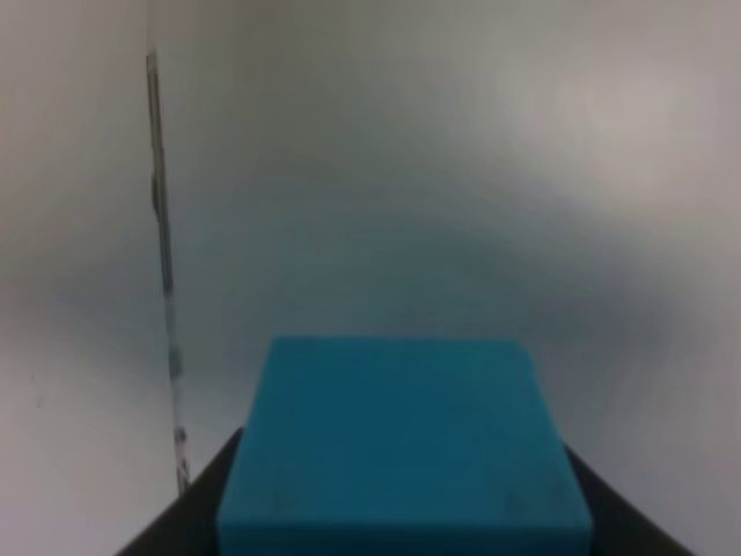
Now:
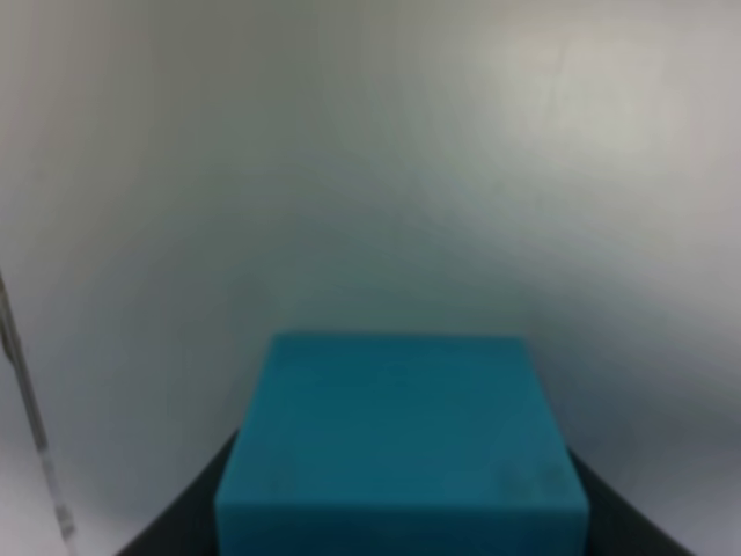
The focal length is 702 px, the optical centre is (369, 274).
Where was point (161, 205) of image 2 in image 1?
[294, 99]
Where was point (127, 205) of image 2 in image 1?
[268, 97]
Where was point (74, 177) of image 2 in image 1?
[232, 71]
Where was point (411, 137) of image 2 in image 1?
[494, 61]
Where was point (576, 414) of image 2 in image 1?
[592, 302]
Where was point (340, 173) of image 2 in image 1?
[436, 85]
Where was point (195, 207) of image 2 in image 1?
[319, 104]
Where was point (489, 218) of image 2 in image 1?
[544, 131]
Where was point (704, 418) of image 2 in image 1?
[692, 313]
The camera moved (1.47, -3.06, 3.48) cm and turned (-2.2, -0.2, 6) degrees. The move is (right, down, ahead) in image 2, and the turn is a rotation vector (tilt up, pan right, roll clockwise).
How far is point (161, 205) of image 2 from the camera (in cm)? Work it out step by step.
In image 1: (294, 99)
Lens distortion: small
Without the rotation = (294, 99) rotated by (2.2, 0.2, -6) degrees = (276, 79)
Disparity in y = 79 − 205 = -126 px
Pixels from centre = 79 − 274 = -195 px
Depth = (focal length × move down − pixels from centre × move ahead) / disparity = (702 × (-3.06) − (-195) × 3.48) / (-126) = (-2148.12 − (-678.6)) / (-126) = -1469.52 / (-126) = 11.7 cm
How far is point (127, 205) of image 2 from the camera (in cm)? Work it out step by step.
In image 1: (268, 97)
Lens distortion: small
Without the rotation = (268, 97) rotated by (2.2, 0.2, -6) degrees = (250, 80)
Disparity in y = 80 − 205 = -125 px
Pixels from centre = 80 − 274 = -194 px
Depth = (focal length × move down − pixels from centre × move ahead) / disparity = (702 × (-3.06) − (-194) × 3.48) / (-125) = (-2148.12 − (-675.12)) / (-125) = -1473 / (-125) = 11.8 cm
